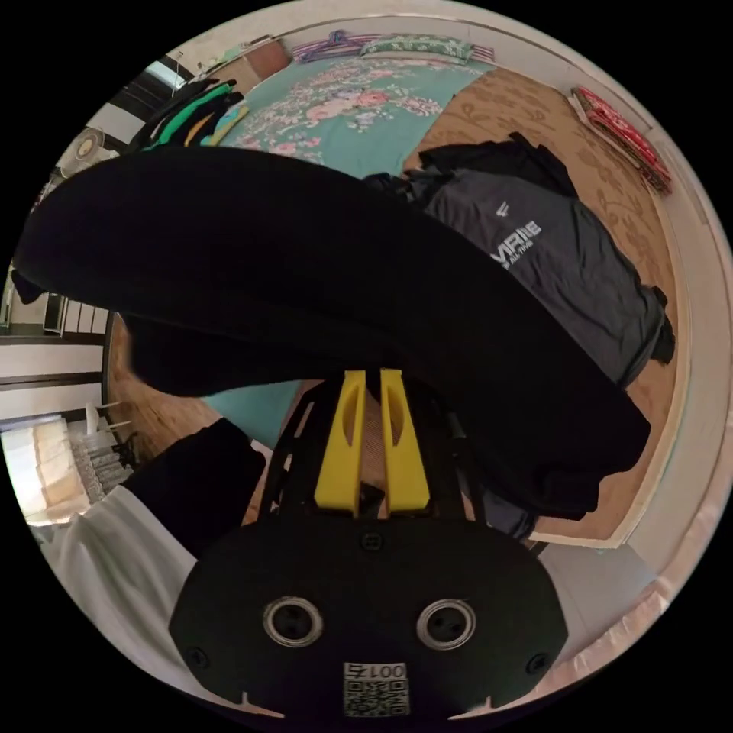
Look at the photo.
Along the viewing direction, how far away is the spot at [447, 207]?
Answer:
Roughly 36.0 centimeters.
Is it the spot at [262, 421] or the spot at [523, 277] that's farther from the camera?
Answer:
The spot at [262, 421].
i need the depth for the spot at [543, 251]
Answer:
Roughly 32.6 centimeters.
